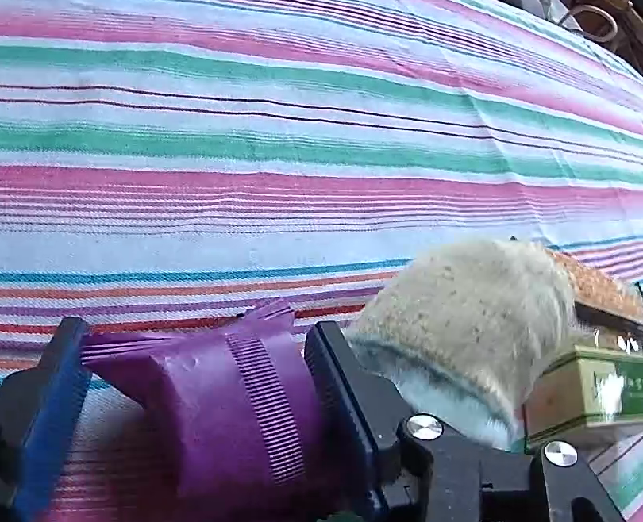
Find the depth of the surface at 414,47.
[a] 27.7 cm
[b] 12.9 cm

a

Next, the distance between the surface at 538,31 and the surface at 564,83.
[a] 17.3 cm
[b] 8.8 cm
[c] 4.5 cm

b

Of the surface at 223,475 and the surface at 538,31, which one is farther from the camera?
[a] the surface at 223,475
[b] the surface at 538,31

b

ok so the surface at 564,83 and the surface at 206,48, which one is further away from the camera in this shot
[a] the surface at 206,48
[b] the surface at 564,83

b

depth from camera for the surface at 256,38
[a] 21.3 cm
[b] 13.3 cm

a

